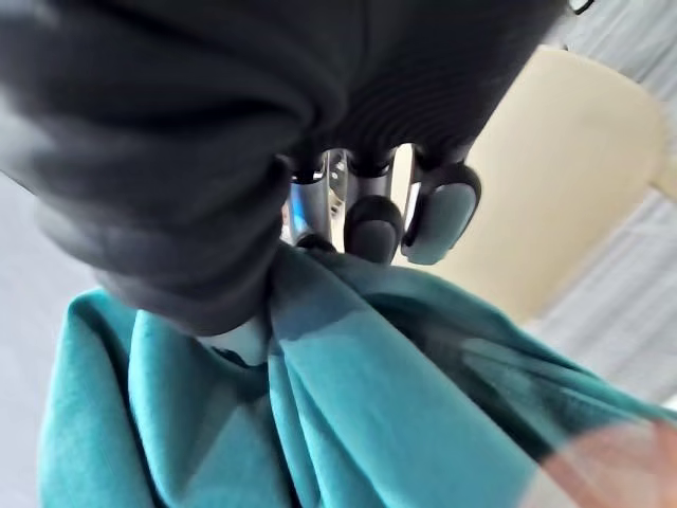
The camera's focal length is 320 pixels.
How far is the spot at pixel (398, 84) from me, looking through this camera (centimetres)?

About 6.0cm

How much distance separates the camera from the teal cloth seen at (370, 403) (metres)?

About 0.081m

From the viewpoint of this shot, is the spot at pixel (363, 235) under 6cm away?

No

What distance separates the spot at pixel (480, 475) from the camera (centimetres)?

About 7.5cm

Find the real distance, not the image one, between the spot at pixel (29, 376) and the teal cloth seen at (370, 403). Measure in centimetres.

About 49.8cm

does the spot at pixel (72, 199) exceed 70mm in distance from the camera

No

